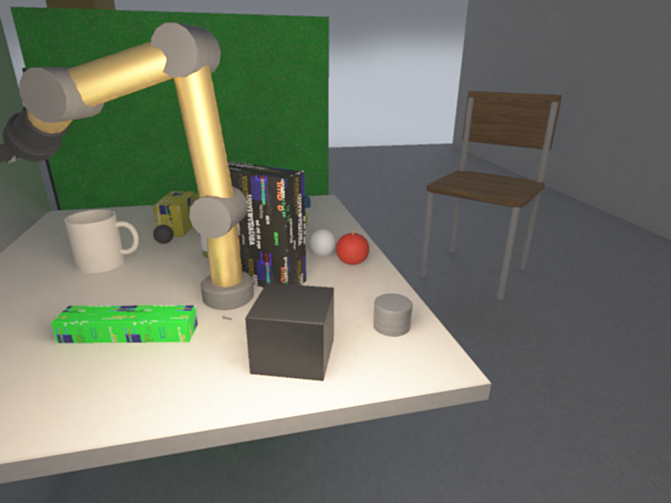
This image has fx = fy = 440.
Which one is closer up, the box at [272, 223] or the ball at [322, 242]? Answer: Should be the box.
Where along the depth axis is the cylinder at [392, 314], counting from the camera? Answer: 63.1 centimeters, roughly.
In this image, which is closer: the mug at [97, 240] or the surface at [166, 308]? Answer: The surface at [166, 308] is closer.
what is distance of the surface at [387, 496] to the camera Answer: It's about 107.0 centimeters away.
